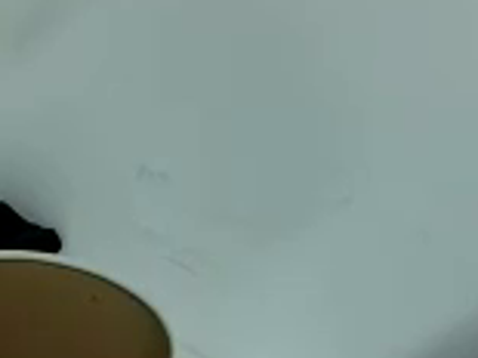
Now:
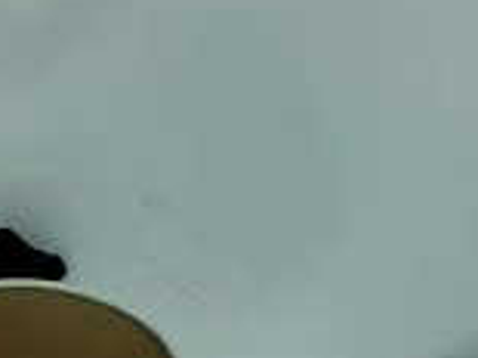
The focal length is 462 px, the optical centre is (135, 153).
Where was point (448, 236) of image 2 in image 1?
[449, 208]
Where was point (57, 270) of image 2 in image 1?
[51, 243]
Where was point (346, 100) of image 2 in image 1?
[346, 68]
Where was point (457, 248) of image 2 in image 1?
[459, 221]
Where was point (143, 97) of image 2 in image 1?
[137, 67]
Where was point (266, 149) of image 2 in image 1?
[263, 119]
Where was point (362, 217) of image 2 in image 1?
[361, 188]
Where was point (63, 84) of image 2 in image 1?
[56, 55]
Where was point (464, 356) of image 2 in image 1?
[464, 332]
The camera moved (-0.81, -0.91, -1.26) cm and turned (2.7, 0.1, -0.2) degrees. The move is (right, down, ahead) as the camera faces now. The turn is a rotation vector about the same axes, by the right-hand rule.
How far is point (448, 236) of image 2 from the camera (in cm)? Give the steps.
In image 1: (449, 208)
Lens distortion: too large to triangulate
Depth ≈ 42.6 cm
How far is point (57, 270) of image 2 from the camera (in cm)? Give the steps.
In image 1: (51, 243)
Lens distortion: small
Without the rotation = (51, 243) rotated by (-2.7, -0.1, 0.2) degrees = (49, 266)
Shift in x = 49 − 57 = -8 px, too small to triangulate
Depth ≈ 70.3 cm
